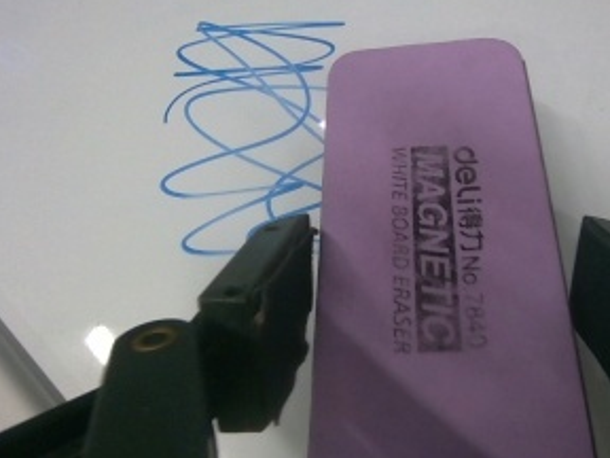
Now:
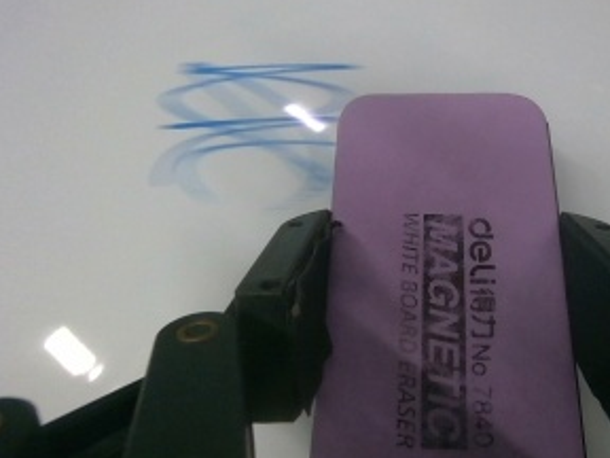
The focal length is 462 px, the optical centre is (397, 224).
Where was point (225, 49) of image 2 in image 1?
[230, 10]
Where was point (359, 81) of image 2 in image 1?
[350, 34]
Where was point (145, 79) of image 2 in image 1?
[157, 37]
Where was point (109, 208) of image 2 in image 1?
[119, 146]
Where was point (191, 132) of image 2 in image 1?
[197, 79]
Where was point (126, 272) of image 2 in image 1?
[131, 199]
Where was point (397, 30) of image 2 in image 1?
out of view
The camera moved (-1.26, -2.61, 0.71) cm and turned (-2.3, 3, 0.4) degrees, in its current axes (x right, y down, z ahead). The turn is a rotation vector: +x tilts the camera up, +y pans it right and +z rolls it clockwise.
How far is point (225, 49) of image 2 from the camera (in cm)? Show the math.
Same point in image 1: (230, 10)
Lens distortion: small
With the camera's turn undone = (230, 10) rotated by (2.3, -3, -0.4) degrees = (197, -16)
Parallax in y = -16 − 49 = -65 px
Pixels from centre = -16 − 224 = -240 px
Depth = (focal length × move down − pixels from centre × move ahead) ÷ parallax = (462 × (-2.61) − (-240) × 0.71) ÷ (-65) = (-1205.82 − (-170.4)) ÷ (-65) = -1035.42 ÷ (-65) = 15.9 cm
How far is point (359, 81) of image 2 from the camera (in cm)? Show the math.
Same point in image 1: (350, 34)
Lens distortion: small
With the camera's turn undone = (350, 34) rotated by (2.3, -3, -0.4) degrees = (323, 11)
Parallax in y = 11 − 81 = -70 px
Pixels from centre = 11 − 224 = -213 px
Depth = (focal length × move down − pixels from centre × move ahead) ÷ parallax = (462 × (-2.61) − (-213) × 0.71) ÷ (-70) = (-1205.82 − (-151.23)) ÷ (-70) = -1054.59 ÷ (-70) = 15.1 cm
